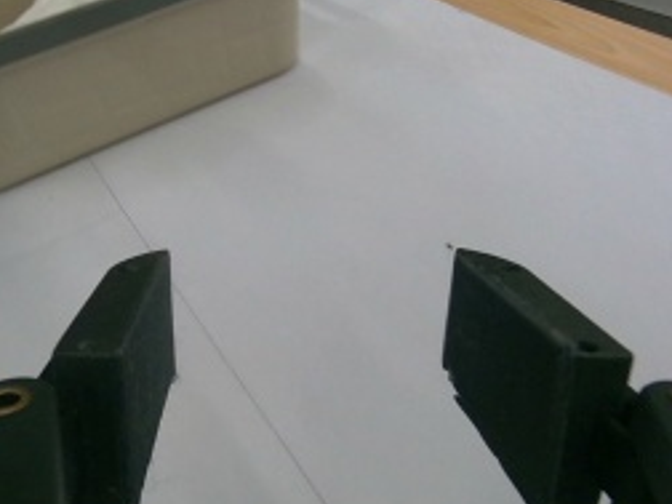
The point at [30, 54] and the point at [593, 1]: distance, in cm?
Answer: 179.0
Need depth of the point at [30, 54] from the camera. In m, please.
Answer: 0.280
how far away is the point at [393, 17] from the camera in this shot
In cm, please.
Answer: 45.5
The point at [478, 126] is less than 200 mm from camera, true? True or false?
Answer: False
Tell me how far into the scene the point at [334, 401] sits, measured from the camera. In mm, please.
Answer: 229
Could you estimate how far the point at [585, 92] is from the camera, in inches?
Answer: 14.7
